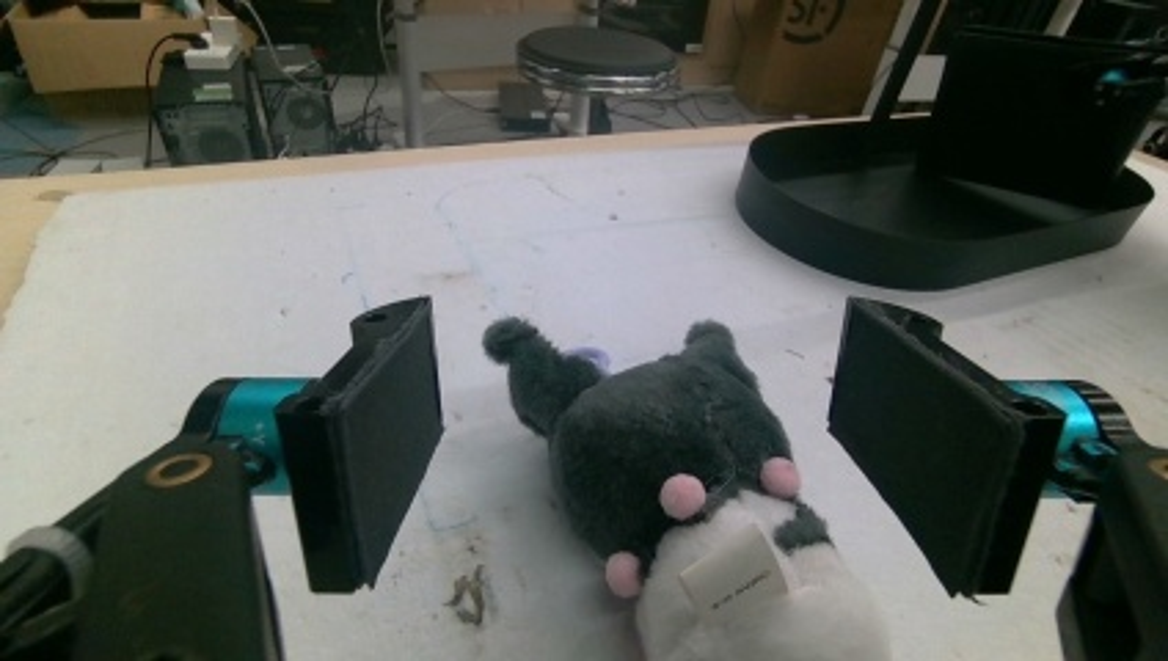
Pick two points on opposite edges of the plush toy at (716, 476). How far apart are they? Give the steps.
True span ≈ 6.0 cm
Endpoints: (587, 544), (787, 440)
Span in the image = √((787 - 587)² + (544 - 440)²) = 225 px
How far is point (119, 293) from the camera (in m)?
0.250
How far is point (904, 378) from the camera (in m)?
0.090
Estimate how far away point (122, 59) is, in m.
1.694
